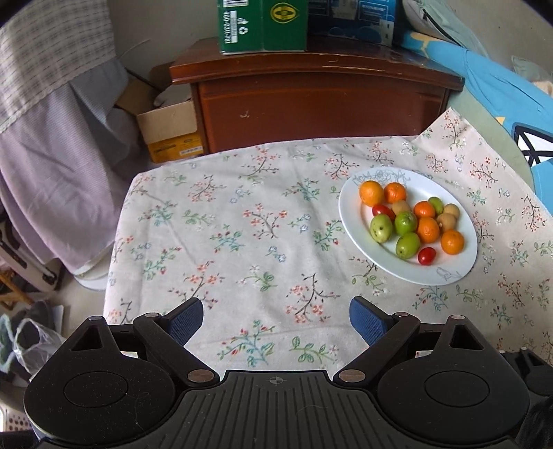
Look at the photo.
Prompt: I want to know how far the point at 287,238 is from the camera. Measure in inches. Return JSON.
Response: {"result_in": 11.7}

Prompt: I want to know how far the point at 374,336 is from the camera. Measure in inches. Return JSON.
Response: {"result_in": 4.2}

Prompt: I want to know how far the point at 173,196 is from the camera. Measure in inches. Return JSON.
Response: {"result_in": 13.7}

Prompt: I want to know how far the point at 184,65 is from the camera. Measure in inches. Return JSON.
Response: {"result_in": 10.5}

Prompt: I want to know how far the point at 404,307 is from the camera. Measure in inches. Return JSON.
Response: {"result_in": 9.4}

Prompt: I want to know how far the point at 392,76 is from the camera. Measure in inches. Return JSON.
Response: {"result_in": 12.2}

